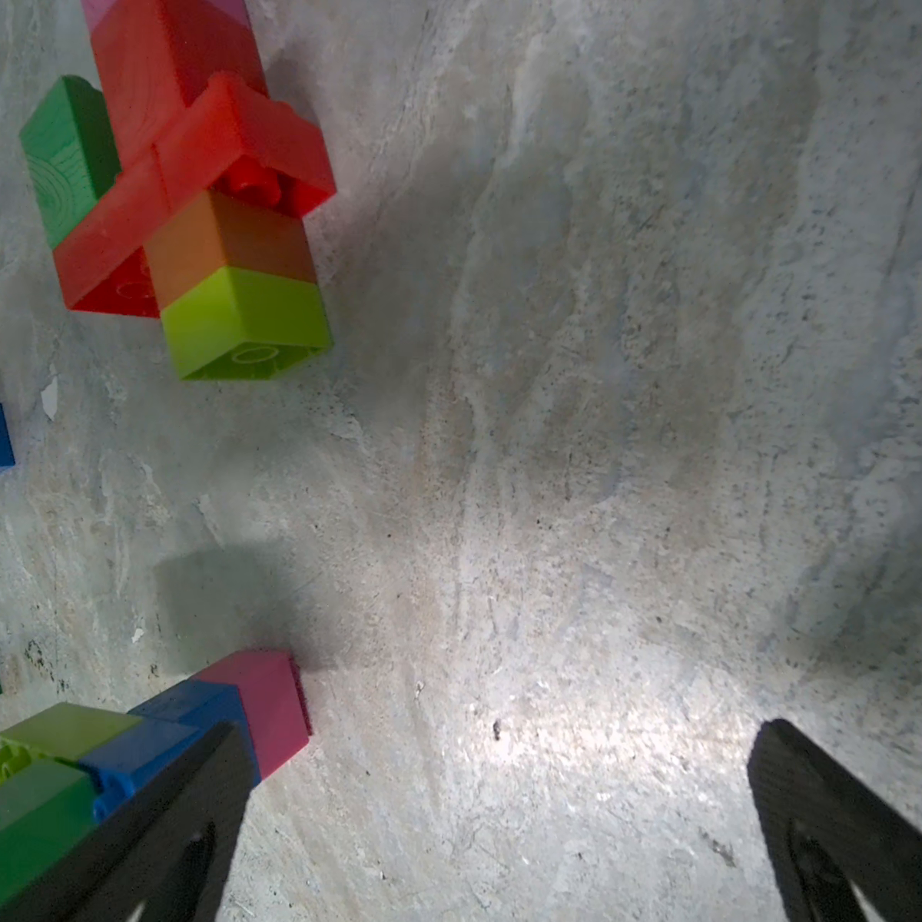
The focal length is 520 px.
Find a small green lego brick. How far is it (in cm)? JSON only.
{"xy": [246, 324], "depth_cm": 13.7}
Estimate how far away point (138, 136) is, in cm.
14.6
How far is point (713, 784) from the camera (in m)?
0.122
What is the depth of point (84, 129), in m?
0.160
